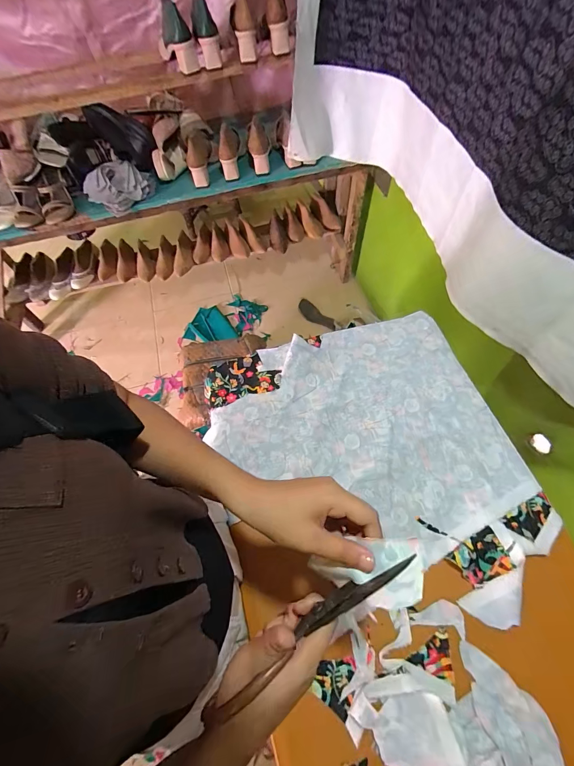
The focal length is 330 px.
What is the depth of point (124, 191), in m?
1.007
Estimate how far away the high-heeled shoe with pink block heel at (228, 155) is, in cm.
105.6
